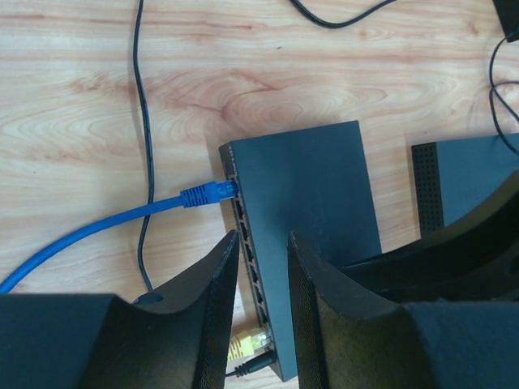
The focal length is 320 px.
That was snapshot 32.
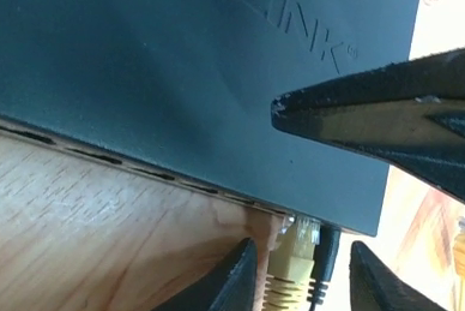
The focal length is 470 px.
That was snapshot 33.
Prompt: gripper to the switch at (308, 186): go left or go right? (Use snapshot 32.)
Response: Right

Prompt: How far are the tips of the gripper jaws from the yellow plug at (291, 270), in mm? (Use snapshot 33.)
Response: 6 millimetres

